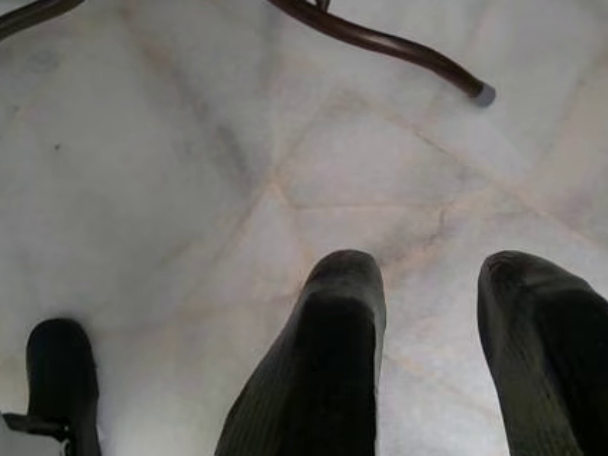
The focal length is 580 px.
Question: The surface at [87, 350] — depth (centimeters)? Number only.
Answer: 66.8

Question: The surface at [356, 189] — depth (centimeters)? Number only.
Answer: 69.0

Question: The surface at [459, 7] — depth (centimeters)? Number only.
Answer: 73.1

Question: The surface at [525, 245] — depth (centimeters)? Number only.
Answer: 66.6

Question: The surface at [186, 63] — depth (centimeters)? Number only.
Answer: 73.2

